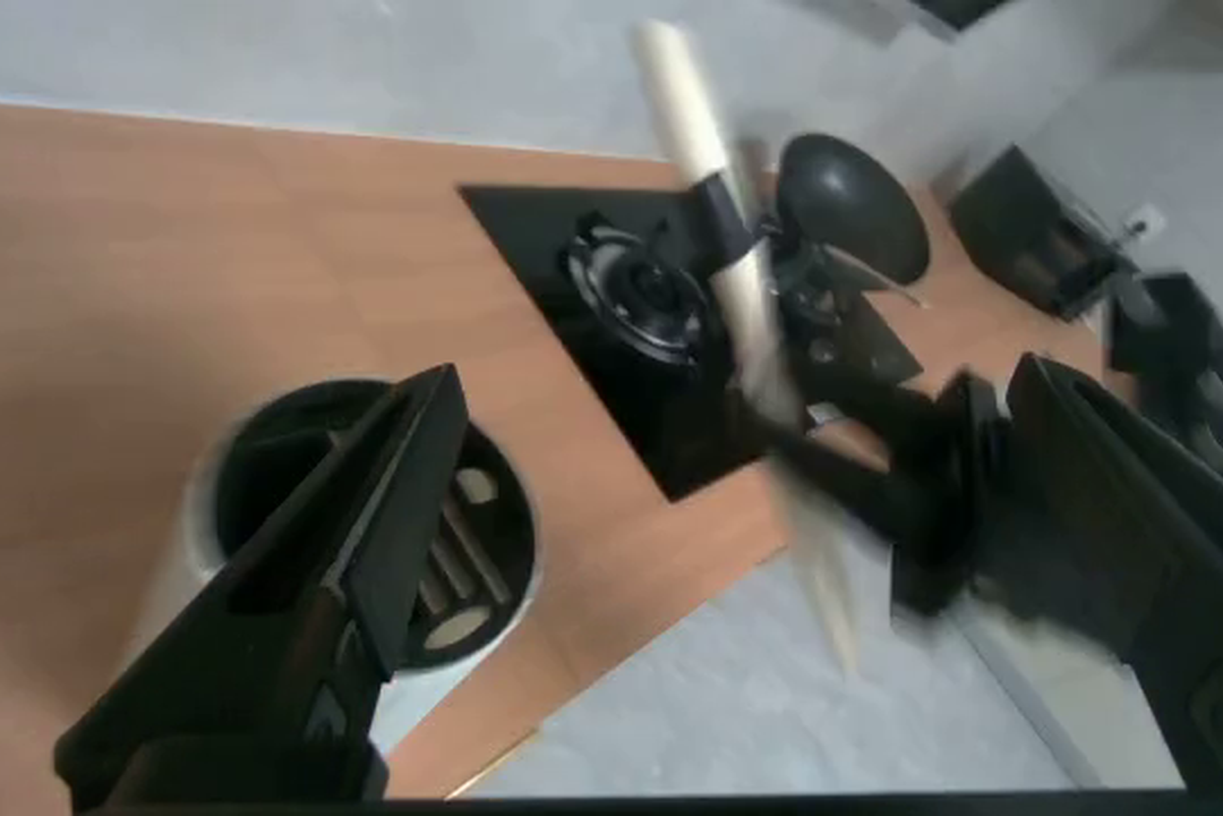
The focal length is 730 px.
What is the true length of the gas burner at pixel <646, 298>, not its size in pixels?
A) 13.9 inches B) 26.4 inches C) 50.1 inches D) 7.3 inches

D

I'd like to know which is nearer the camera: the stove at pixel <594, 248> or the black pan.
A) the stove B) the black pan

A

